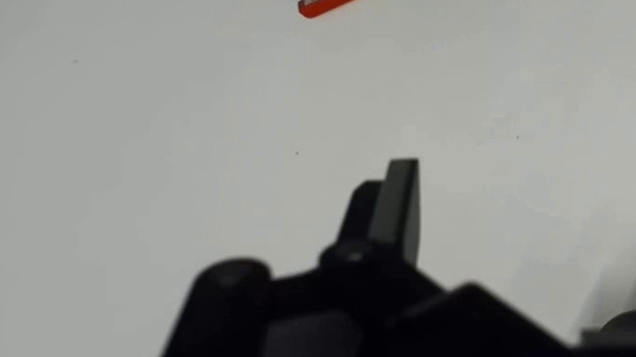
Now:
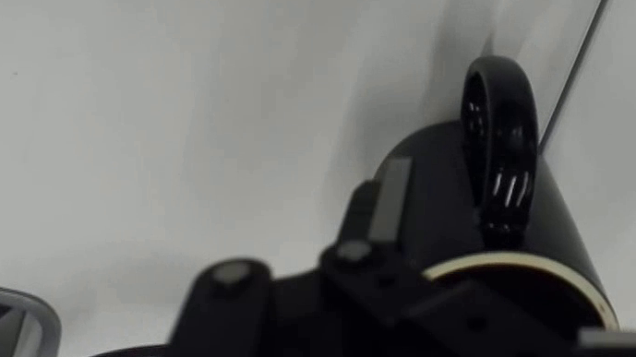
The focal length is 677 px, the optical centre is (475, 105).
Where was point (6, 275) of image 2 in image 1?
hidden
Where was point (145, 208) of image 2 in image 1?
hidden
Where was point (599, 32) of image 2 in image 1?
out of view
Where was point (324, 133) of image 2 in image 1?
[581, 293]
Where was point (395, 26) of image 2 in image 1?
[630, 244]
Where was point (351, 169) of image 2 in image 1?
[593, 315]
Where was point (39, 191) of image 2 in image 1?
hidden
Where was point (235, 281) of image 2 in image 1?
on the gripper
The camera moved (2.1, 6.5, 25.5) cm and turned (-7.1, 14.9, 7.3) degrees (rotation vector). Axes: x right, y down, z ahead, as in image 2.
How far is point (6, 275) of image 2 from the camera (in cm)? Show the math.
In image 1: hidden, so can't triangulate
Depth ~ 30.1 cm
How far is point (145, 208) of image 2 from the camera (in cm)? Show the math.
In image 1: hidden, so can't triangulate
Depth ~ 29.4 cm
